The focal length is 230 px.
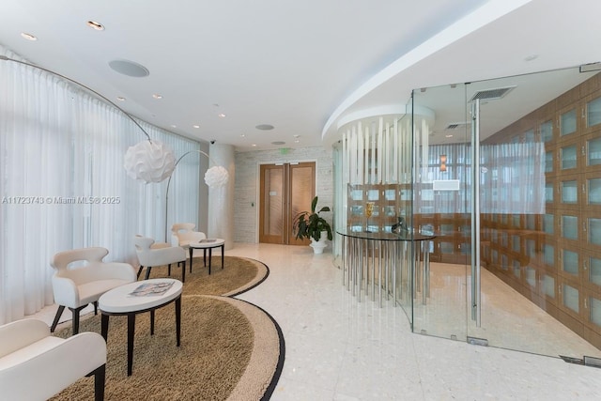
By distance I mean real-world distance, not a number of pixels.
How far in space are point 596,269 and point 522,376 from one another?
145cm

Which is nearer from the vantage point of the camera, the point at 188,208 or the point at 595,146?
the point at 595,146

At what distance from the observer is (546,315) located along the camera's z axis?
2.83 meters

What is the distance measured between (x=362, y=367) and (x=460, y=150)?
2676mm

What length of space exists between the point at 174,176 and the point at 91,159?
1.97 metres

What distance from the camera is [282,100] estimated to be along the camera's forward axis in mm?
3641

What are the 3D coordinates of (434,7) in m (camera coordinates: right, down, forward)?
(1.05, -1.52, 1.83)

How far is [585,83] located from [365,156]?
2420mm

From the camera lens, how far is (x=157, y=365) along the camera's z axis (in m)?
1.95

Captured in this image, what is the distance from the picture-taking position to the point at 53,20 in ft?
6.76

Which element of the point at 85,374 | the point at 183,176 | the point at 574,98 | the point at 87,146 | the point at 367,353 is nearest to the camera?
the point at 85,374

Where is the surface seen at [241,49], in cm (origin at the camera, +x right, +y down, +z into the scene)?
(-61, -157, 241)

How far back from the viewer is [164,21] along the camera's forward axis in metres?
2.04

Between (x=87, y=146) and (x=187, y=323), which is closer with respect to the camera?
(x=187, y=323)

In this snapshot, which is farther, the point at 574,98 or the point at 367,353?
the point at 574,98

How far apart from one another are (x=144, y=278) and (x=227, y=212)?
2712 mm

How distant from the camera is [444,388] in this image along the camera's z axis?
1759 mm

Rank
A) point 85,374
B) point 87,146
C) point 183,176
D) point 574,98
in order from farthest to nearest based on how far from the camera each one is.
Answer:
point 183,176 → point 87,146 → point 574,98 → point 85,374

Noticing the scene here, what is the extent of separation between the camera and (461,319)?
2.68 meters

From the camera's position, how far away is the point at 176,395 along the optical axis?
1644 mm

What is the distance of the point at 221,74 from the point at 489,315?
4.43m

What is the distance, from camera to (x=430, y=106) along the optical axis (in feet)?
9.86

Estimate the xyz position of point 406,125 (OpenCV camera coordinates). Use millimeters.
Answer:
(1482, -1054, 3271)
